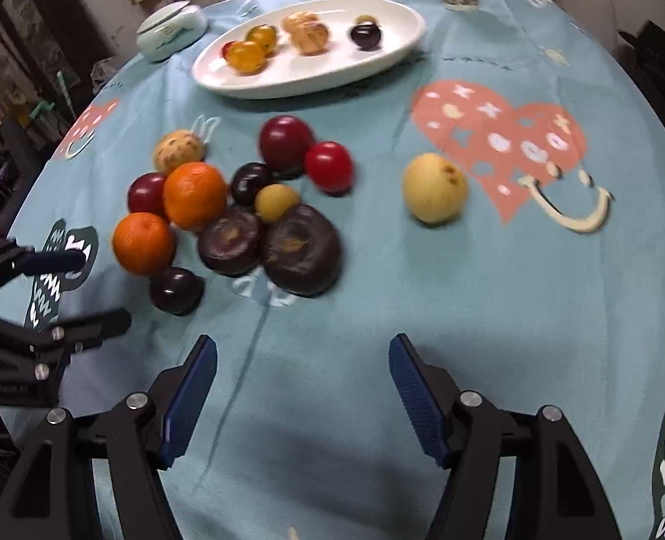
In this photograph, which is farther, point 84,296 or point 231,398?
point 84,296

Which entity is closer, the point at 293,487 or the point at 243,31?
the point at 293,487

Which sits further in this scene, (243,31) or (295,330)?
(243,31)

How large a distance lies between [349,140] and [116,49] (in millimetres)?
1742

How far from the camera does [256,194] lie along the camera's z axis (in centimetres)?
18.5

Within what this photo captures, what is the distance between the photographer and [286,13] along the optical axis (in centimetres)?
30.2

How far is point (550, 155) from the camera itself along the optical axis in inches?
6.65

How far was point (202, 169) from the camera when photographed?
16.9 cm

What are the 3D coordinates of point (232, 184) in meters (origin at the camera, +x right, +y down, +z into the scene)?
(-0.065, -0.056, 0.186)

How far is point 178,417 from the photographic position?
0.066 metres

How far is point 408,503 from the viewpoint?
108 mm

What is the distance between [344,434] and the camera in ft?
0.425

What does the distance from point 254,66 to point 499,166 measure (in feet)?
0.816

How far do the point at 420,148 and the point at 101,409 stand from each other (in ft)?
0.935

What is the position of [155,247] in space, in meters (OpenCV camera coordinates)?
(-0.111, -0.014, 0.168)

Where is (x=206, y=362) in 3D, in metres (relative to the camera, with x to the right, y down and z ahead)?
(-0.043, 0.032, 0.094)

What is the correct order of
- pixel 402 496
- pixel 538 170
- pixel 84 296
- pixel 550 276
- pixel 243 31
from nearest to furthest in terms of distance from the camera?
pixel 402 496 < pixel 550 276 < pixel 538 170 < pixel 84 296 < pixel 243 31

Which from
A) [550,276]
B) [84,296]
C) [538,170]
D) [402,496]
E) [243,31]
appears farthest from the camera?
[243,31]

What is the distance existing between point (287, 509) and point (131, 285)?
0.590 ft

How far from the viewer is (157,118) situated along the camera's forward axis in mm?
277

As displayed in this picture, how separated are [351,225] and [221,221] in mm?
77

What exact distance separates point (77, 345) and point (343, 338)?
134 millimetres

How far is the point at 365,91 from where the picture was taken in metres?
0.223
